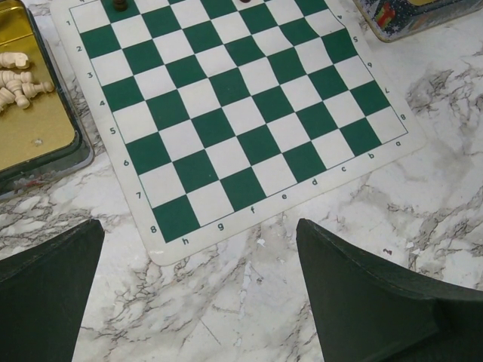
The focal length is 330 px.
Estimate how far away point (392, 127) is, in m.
0.371
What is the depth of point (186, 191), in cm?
33.2
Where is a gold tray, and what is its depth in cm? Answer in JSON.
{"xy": [16, 136], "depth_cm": 33.1}
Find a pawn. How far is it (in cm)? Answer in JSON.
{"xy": [14, 84], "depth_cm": 32.8}
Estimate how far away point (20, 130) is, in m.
0.333
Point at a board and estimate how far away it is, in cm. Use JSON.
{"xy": [250, 112], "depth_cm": 36.1}
